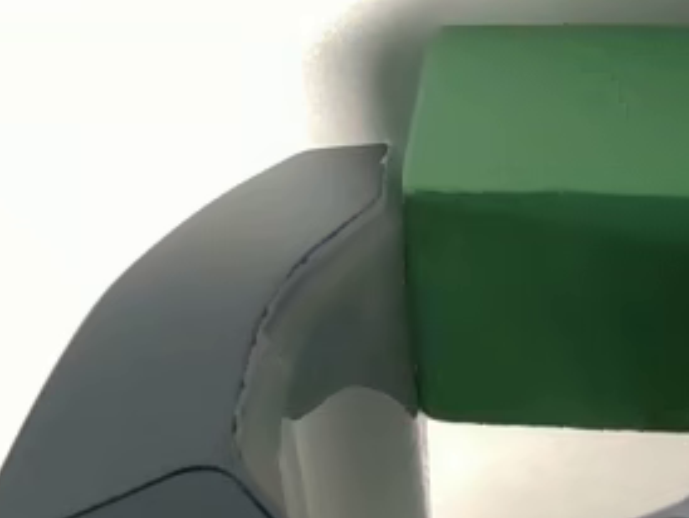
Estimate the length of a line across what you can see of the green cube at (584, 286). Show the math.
Physical span ≈ 5.4 cm
Opposite edges: (584, 26), (584, 428)
Apparent span = 428 - 26 = 402 px
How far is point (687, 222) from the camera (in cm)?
10.2
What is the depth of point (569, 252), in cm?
10.7
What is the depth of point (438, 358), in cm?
11.7
